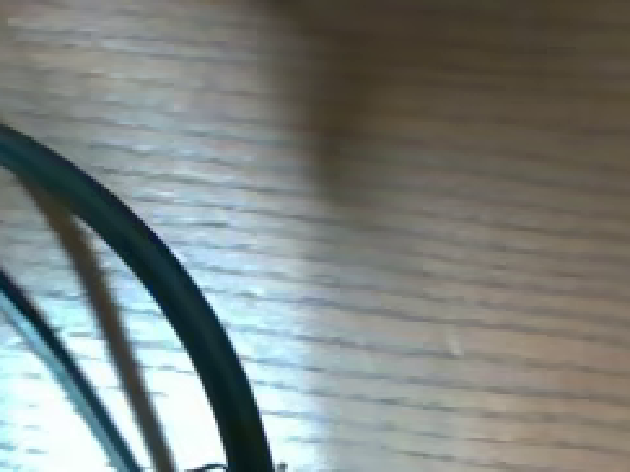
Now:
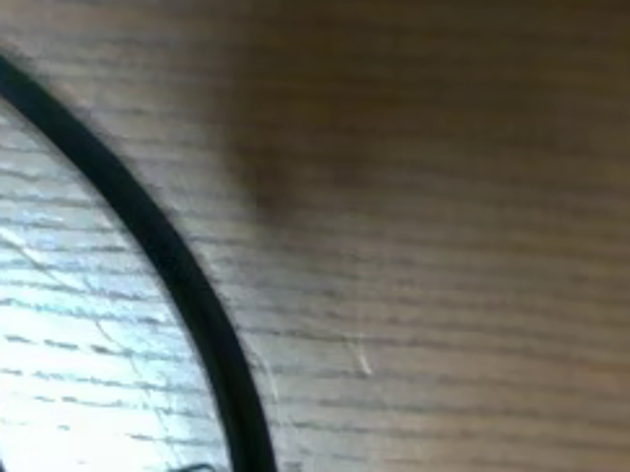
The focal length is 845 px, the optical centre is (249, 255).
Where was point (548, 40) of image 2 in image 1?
out of view
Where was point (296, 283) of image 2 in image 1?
[391, 264]
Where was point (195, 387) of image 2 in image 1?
[288, 361]
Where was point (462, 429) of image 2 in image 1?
[546, 412]
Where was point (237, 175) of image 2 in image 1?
[338, 156]
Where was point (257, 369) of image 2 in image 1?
[349, 346]
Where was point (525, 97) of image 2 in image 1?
[625, 88]
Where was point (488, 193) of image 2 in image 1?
[584, 181]
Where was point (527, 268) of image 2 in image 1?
[618, 256]
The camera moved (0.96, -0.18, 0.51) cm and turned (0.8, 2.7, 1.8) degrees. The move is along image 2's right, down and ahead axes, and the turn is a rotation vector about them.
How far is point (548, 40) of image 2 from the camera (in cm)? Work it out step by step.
Same point in image 1: out of view, so can't triangulate
Depth by eye ≈ 13.1 cm
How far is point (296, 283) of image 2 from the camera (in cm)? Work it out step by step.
Same point in image 1: (391, 264)
Lens distortion: small
Corrected for the turn = (391, 264) rotated by (-0.8, -2.7, -1.8) degrees = (351, 272)
Disparity in x = 351 − 296 = 55 px
Pixels from centre = 351 − 249 = 102 px
Depth = (focal length × move right − pixels from centre × move ahead) ÷ disparity = (845 × 0.96 − 102 × 0.51) ÷ 55 = (811.2 − 52.02) ÷ 55 = 759.18 ÷ 55 = 13.8 cm
